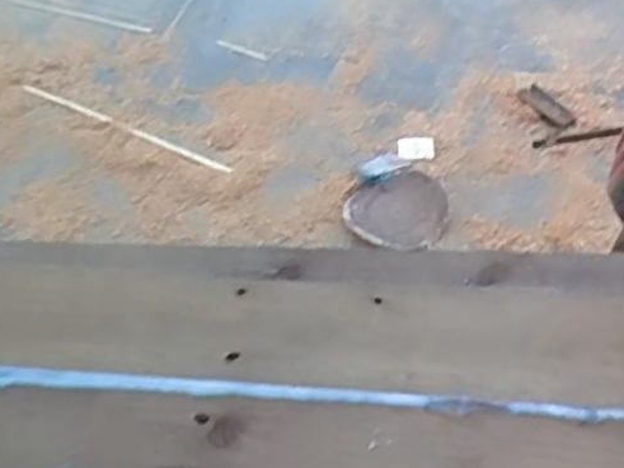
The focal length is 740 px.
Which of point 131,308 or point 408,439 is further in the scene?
point 131,308

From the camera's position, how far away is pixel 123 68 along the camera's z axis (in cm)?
156.5

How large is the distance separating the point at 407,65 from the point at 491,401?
116.1 centimetres

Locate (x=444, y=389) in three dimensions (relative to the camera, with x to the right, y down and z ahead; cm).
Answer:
(7.0, 8.2, 39.1)

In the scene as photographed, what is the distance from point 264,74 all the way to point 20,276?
1.084 metres

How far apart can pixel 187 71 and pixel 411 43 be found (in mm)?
456

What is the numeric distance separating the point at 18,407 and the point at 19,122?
3.940 ft

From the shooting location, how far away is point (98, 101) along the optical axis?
1491 mm

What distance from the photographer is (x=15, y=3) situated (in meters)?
1.801

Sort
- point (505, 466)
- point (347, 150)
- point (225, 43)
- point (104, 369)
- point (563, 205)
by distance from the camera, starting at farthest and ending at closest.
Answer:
point (225, 43) > point (347, 150) > point (563, 205) > point (104, 369) > point (505, 466)

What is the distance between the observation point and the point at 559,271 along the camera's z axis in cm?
44.3

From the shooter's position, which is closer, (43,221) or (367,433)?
(367,433)

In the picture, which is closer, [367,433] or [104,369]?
[367,433]

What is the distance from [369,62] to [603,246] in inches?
23.55

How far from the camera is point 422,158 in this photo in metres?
1.273

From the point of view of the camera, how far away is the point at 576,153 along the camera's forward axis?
48.86 inches

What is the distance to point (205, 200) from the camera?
1270 millimetres

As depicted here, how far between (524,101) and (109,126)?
0.775 m

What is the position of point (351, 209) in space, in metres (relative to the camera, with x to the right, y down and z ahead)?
(0.064, -0.040, 1.215)

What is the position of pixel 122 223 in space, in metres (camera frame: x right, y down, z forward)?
(-0.317, -0.018, 1.247)

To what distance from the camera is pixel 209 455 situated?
0.378 m

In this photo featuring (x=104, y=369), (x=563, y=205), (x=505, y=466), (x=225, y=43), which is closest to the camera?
(x=505, y=466)

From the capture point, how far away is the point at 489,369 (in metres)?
0.397
